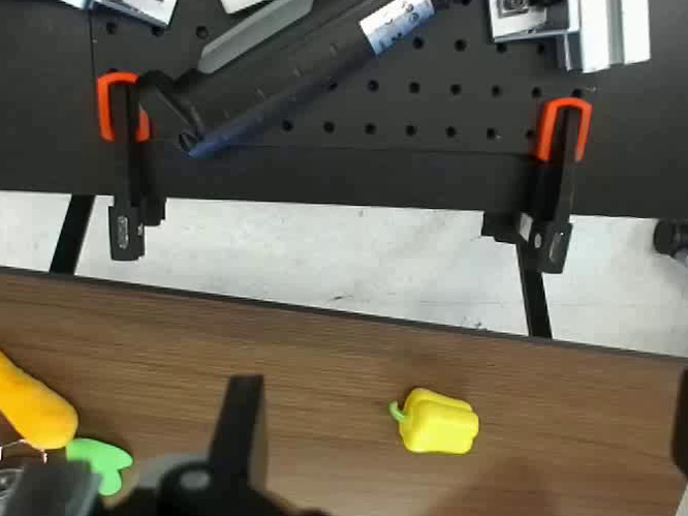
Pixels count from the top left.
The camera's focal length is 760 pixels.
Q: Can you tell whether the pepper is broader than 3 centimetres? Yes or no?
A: Yes.
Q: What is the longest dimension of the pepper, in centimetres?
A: 6.8
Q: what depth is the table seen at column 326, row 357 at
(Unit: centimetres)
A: 61.2
